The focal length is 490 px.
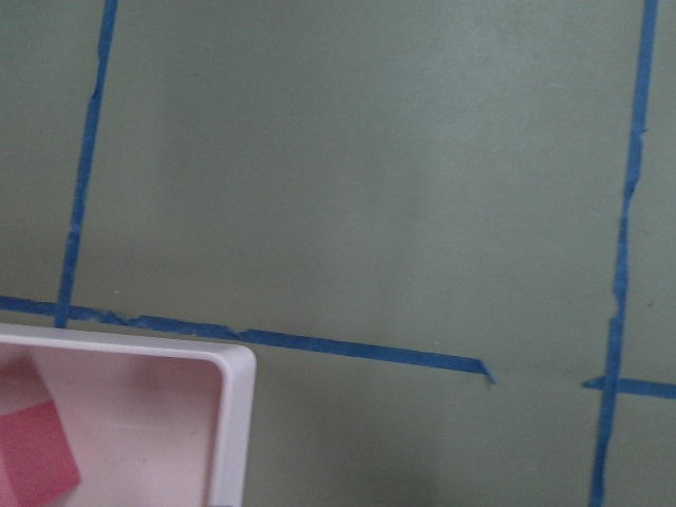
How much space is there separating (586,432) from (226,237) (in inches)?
11.41

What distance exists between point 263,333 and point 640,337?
266 millimetres

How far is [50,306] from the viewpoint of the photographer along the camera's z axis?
36.3cm

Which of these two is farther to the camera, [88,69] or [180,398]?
[88,69]

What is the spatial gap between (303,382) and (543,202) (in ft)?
0.707

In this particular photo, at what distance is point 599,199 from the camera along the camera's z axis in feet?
1.145

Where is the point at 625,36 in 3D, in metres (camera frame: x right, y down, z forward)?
(0.210, -0.158, 0.357)

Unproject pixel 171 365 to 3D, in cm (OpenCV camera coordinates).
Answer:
(-12.2, 8.3, 35.4)

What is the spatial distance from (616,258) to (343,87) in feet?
0.760

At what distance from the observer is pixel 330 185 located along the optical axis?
35.9 cm

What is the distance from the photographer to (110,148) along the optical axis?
37.0 cm

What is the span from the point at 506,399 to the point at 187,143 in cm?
29.7

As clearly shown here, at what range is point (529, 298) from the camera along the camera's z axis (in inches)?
13.64

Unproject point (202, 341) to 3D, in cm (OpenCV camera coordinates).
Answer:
(-10.0, 6.6, 35.7)

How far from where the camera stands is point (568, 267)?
0.347 metres

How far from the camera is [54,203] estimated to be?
368 mm

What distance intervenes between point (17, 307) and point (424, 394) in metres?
0.307

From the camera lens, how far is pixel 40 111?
0.374 meters

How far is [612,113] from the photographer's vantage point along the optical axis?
0.353 metres

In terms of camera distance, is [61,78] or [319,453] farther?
[61,78]

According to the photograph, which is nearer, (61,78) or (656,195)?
(656,195)
